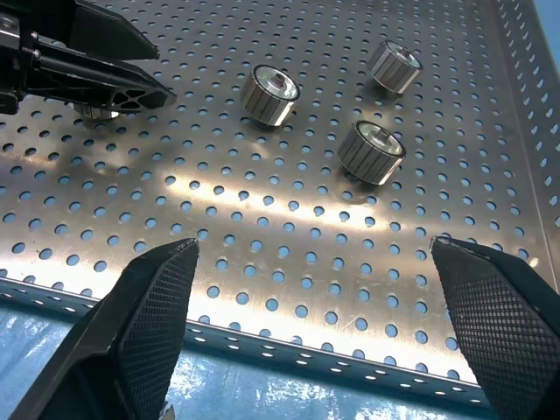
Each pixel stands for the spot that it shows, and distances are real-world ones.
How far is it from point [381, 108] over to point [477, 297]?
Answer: Looks like 8.2 in.
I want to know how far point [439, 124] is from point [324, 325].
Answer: The distance is about 7.1 in.
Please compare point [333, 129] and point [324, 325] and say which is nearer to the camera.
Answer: Point [324, 325] sits closer.
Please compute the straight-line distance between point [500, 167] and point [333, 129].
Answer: Roughly 4.8 in in a straight line.
